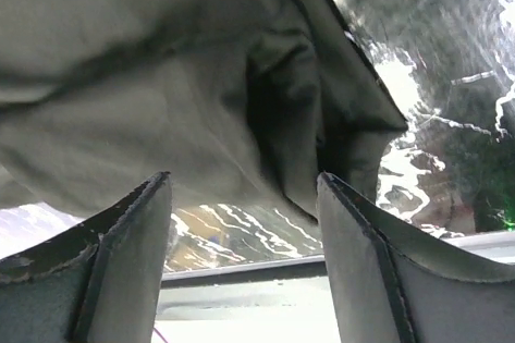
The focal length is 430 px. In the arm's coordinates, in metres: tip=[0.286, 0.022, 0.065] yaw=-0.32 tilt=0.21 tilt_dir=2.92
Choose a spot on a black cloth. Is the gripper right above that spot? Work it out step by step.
Black cloth: at (94, 40)
Where the gripper would land: (249, 152)
Offset right in the image ~ -0.076 m
Offset up in the image ~ 0.011 m
Image right, in the arm's axes = (cos(yaw), sin(yaw)) = (cos(-0.32), sin(-0.32)) = (0.949, -0.315)
Image up, in the arm's axes = (-sin(yaw), cos(yaw)) = (0.315, 0.949)
Move = offset right * image right + offset up * image up = -0.076 * (0.949, -0.315) + 0.011 * (0.315, 0.949) = (-0.069, 0.034) m
Target = tip + move = (0.286, 0.022) + (-0.069, 0.034) = (0.217, 0.056) m
Length of the move = sqrt((-0.069)**2 + 0.034**2) = 0.077 m
Lined up (within 0.02 m)? 0.077 >= 0.02, so no
